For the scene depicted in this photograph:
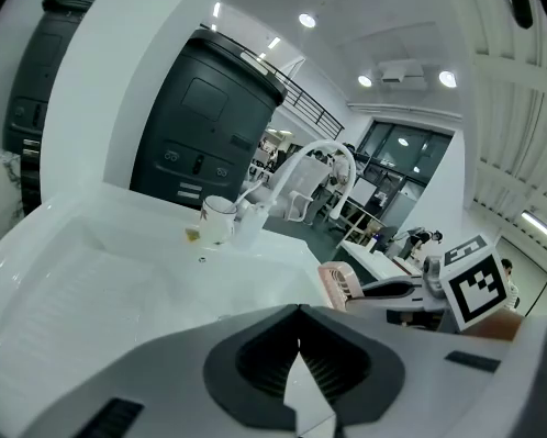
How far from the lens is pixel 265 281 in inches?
18.09

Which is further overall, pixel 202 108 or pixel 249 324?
pixel 202 108

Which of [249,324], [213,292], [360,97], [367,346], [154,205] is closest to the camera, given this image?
[367,346]

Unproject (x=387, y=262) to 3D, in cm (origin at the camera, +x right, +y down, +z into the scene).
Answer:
(91.9, 35.9, 113.1)

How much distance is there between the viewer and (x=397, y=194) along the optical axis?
435.3cm

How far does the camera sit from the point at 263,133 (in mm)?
800

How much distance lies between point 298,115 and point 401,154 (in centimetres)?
384.3

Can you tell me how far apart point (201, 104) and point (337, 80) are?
22.262 feet

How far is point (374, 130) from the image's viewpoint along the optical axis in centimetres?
553.9

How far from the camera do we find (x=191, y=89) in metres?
0.501

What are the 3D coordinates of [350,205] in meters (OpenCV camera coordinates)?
(1.418, -0.253, 2.832)

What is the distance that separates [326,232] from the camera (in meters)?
3.196

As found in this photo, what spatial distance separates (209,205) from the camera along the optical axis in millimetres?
341

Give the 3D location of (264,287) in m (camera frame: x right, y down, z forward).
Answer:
(-0.030, 0.199, 0.464)

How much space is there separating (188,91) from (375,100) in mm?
6885

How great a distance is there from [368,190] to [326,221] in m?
1.300

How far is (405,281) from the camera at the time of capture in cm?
17.7

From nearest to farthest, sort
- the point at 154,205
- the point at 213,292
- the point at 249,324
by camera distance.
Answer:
the point at 249,324 → the point at 154,205 → the point at 213,292

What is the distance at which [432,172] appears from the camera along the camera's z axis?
11.400ft

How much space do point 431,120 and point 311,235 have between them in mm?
5257

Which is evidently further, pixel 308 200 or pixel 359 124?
pixel 359 124

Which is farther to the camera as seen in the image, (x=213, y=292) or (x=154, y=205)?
(x=213, y=292)

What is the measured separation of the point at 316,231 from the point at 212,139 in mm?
2616
